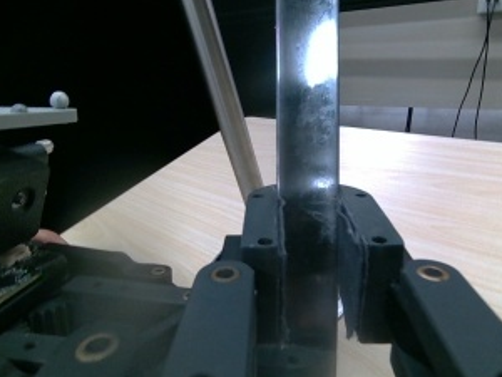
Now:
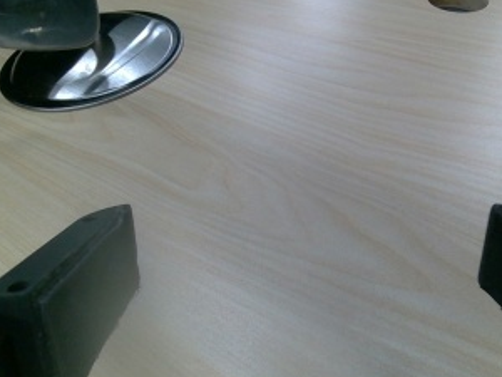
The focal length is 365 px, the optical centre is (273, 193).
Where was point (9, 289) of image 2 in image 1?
on the gripper
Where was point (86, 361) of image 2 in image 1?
on the gripper
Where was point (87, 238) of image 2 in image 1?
on the gripper
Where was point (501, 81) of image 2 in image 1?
out of view
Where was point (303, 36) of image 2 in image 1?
[477, 253]
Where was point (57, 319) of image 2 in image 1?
on the gripper
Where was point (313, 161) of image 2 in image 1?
out of view
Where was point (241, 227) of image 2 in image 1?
out of view
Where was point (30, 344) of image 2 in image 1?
on the gripper
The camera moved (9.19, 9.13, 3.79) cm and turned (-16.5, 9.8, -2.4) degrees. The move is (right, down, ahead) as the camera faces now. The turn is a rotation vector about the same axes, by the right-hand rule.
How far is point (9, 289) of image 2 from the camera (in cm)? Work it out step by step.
In image 1: it moves with the camera, so can't triangulate
Depth ~ 5.8 cm
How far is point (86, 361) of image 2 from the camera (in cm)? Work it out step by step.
In image 1: it moves with the camera, so can't triangulate
Depth ~ 7.0 cm
